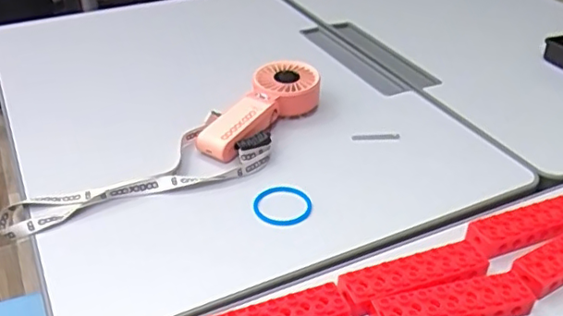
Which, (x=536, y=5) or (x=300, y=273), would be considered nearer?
(x=300, y=273)

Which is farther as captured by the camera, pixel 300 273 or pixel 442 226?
pixel 442 226

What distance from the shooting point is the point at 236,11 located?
3.602 feet

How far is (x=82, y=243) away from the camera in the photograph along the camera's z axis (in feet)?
1.783

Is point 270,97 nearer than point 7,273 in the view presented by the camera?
Yes

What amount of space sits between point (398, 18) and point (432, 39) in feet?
0.359

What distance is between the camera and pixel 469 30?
1.325 m

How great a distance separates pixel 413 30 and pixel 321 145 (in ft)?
2.475

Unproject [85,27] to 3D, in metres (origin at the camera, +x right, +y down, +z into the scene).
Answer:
(-0.343, -0.229, 0.992)

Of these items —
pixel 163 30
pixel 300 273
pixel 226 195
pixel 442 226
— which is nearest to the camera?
pixel 300 273

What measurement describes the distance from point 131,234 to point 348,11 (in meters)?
0.825

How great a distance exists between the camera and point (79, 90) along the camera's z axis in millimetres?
1136

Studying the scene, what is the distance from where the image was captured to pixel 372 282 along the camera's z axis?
1.476ft

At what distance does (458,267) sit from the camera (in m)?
0.469

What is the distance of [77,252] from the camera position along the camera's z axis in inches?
21.45

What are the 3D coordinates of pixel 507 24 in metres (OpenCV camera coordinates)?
(0.530, -0.312, 1.335)

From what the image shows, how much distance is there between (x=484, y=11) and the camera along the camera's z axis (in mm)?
1303

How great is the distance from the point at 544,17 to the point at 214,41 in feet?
2.561

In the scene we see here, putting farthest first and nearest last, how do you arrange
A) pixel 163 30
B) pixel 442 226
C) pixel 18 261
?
pixel 18 261 > pixel 163 30 > pixel 442 226

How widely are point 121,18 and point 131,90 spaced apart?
227 mm

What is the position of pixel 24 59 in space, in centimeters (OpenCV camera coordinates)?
(-46.6, -17.8, 102.6)

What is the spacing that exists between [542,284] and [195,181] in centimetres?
32.8

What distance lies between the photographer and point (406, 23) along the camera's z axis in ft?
4.209
